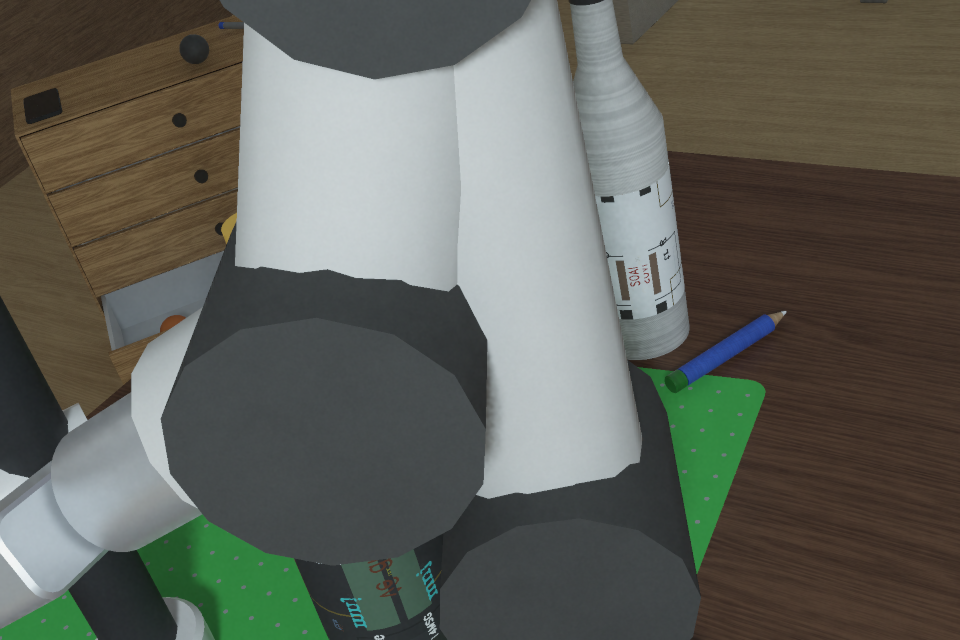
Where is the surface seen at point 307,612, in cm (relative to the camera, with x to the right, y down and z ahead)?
(-11.4, 19.4, 75.9)

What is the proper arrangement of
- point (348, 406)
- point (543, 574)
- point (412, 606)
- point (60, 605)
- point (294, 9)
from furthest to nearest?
point (60, 605)
point (412, 606)
point (543, 574)
point (348, 406)
point (294, 9)

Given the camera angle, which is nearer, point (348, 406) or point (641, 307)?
point (348, 406)

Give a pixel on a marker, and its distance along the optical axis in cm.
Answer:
(722,352), 87.1 cm

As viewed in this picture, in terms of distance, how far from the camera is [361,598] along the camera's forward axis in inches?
24.98

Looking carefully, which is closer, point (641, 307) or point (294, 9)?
point (294, 9)

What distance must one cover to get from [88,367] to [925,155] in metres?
1.95

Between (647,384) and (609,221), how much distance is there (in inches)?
12.84

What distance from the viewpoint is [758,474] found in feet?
2.55

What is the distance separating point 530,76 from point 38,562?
0.857 feet

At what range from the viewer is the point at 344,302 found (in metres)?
0.35

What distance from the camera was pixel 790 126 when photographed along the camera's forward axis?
111.22 inches

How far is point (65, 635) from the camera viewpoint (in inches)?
31.03

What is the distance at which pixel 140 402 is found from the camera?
16.28 inches

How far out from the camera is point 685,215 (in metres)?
1.07

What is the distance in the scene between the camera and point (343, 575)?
0.62 m

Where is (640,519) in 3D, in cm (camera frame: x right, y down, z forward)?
(6.1, 7.6, 43.8)

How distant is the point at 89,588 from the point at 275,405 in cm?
36.7
